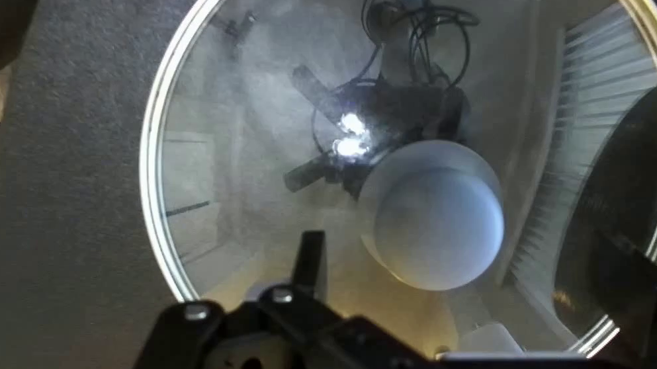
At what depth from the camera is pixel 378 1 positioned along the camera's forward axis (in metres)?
0.223

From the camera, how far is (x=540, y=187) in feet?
0.786

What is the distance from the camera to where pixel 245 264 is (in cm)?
26.0

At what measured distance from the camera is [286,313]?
108 millimetres

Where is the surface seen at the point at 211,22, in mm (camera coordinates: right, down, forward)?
(-53, -74, 230)

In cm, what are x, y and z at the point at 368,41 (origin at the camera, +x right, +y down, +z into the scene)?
(1.9, -6.6, 22.8)

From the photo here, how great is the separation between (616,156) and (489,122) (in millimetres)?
67

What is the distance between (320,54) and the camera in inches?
9.08

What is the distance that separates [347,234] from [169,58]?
0.119 meters

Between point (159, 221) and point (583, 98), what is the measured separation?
21.8 cm

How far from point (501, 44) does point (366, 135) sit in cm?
7.6

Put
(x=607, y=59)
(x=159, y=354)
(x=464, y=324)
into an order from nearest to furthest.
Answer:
(x=159, y=354) < (x=607, y=59) < (x=464, y=324)

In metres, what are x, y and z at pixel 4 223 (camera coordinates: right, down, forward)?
(-0.164, 0.020, 0.263)

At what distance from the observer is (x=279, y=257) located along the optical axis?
258 millimetres

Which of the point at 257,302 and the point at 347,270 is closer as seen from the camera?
the point at 257,302

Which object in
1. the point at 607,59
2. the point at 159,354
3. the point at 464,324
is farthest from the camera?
the point at 464,324

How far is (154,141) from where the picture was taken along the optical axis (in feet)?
0.797

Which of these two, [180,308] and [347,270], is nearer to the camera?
[180,308]

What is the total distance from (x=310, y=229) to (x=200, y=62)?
0.096m

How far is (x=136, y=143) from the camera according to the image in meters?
0.248

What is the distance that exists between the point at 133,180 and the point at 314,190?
90 millimetres

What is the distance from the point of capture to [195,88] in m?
0.238

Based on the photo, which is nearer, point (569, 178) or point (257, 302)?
point (257, 302)
